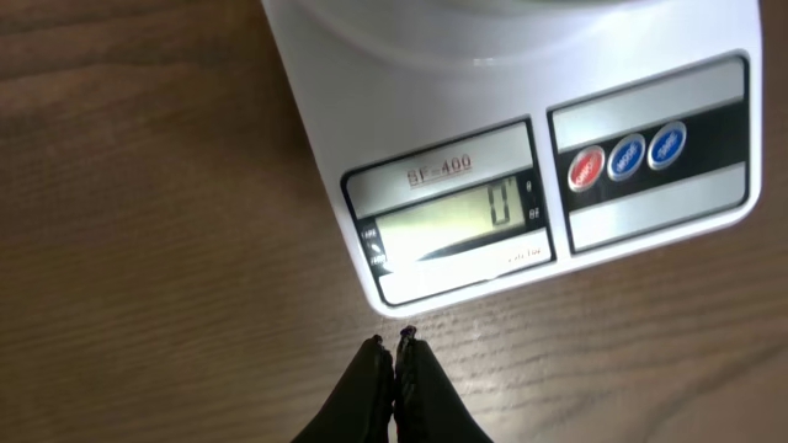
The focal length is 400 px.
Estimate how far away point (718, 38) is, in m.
0.13
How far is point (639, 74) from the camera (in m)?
0.13
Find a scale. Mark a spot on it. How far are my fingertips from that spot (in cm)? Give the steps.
Where the fingertips would meet: pixel (393, 363), depth ~ 9.5 cm
Scale: pixel (406, 111), depth ~ 13.2 cm
Ahead = object depth - fingertip depth = 13.2 - 9.5 = 3.7 cm
Right of the fingertips ~ 0.4 cm
Down from the fingertips ~ -7.0 cm
Distance = sqrt(ahead**2 + right**2 + down**2) = sqrt(3.7**2 + 0.4**2 + (-7.0)**2) = 7.9 cm
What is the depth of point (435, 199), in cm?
14.1
